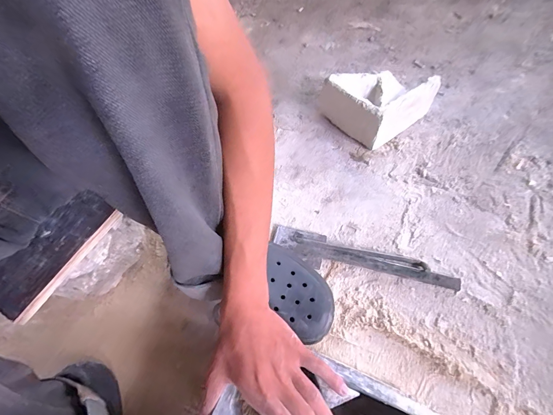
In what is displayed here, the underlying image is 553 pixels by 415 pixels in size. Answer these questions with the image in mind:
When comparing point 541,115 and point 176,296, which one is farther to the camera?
point 541,115

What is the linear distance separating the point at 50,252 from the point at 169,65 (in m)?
0.394

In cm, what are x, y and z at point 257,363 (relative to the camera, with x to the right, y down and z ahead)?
(-2.0, 16.4, 31.0)

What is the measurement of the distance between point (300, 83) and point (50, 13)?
0.761 metres

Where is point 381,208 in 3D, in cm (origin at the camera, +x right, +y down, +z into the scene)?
(20.9, 0.1, 58.5)

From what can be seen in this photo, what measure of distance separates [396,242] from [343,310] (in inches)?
6.45

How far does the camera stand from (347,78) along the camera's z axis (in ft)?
2.164

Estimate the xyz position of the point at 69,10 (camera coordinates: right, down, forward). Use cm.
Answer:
(-8.1, -7.8, 11.6)

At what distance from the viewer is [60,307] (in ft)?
1.692

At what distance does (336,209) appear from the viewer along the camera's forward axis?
1.906ft

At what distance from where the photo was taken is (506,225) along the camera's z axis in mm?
565

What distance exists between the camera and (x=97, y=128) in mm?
174

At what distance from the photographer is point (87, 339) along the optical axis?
0.489 metres

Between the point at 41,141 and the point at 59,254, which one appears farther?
the point at 59,254

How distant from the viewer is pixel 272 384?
302 millimetres

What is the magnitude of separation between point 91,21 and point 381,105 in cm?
57.3

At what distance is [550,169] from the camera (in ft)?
2.093

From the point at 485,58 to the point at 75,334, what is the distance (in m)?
1.181

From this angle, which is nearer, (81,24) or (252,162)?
(81,24)

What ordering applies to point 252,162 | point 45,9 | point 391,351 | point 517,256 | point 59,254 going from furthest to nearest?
1. point 517,256
2. point 391,351
3. point 59,254
4. point 252,162
5. point 45,9

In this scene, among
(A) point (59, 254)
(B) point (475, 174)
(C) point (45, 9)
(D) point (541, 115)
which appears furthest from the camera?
(D) point (541, 115)

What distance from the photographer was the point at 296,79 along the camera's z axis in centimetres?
82.7

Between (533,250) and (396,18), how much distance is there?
932 mm
